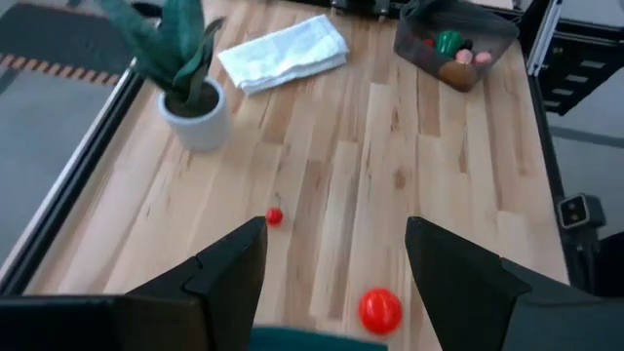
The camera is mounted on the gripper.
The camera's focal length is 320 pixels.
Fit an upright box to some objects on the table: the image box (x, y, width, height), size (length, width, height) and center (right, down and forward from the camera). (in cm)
red cherry: [359, 288, 44, 47]; [5.1, 4.8, 4.0]; [8.3, 17.3, 39.8] cm
white cloth: [218, 15, 131, 80]; [23.4, 12.6, 2.1]; [-4.8, -23.1, 61.4] cm

